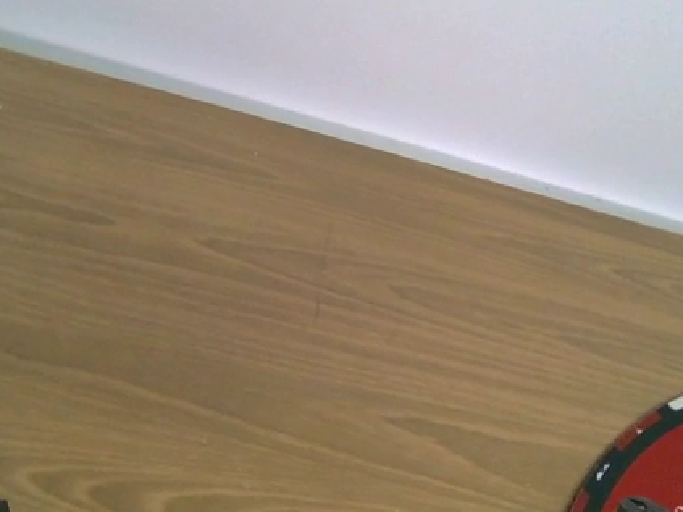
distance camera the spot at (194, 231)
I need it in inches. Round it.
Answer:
15
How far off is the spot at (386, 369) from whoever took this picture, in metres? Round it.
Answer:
0.37
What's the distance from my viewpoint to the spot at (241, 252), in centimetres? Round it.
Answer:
39
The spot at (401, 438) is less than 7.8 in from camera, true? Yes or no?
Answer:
No
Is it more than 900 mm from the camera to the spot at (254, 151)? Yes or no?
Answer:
No
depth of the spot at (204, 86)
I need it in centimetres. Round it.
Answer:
49
